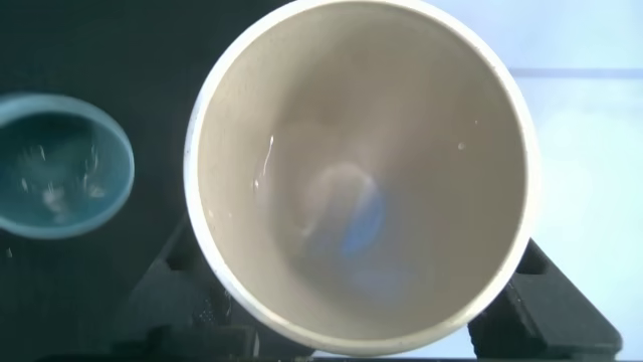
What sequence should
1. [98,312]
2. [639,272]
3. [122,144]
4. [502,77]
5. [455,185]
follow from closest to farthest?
[502,77], [455,185], [122,144], [98,312], [639,272]

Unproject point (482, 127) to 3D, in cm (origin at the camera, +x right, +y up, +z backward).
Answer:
(4.2, 1.5, -8.3)

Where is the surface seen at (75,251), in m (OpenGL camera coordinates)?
(-0.203, -0.056, -0.270)

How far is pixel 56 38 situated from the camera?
0.231 m

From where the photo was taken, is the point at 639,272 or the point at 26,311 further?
the point at 639,272

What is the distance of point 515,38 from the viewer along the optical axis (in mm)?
364

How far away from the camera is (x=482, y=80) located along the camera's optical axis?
0.253 feet

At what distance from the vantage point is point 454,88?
3.36 inches

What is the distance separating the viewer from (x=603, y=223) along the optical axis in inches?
14.19

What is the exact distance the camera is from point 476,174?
0.087 metres

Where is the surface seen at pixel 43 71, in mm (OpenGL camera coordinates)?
(-197, 80, -230)

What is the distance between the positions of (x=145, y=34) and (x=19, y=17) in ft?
0.255

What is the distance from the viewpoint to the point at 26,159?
0.715ft

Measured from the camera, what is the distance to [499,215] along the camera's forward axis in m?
0.076

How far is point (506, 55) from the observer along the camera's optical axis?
367mm

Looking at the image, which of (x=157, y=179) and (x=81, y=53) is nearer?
(x=81, y=53)

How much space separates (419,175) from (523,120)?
0.043 meters

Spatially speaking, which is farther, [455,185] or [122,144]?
[122,144]

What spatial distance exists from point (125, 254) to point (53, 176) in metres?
0.104

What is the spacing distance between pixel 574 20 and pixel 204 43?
1.272 feet

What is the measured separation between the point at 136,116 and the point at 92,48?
0.058m

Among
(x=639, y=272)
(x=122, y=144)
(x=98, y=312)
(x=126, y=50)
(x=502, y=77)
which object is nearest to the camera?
(x=502, y=77)
